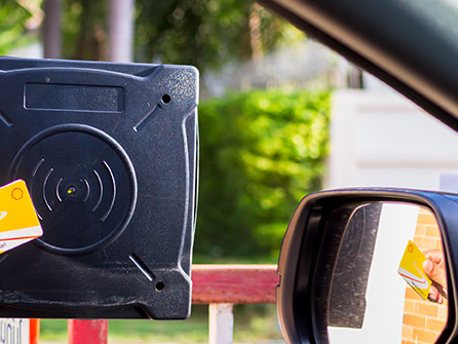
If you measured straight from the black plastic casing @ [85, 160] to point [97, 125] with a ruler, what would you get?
Roughly 0.04m
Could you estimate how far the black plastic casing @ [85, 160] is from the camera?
Roughly 1.18m
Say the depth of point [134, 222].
Roughly 1.20m
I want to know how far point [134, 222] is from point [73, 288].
Roughly 0.09m
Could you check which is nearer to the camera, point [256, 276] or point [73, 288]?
Point [73, 288]
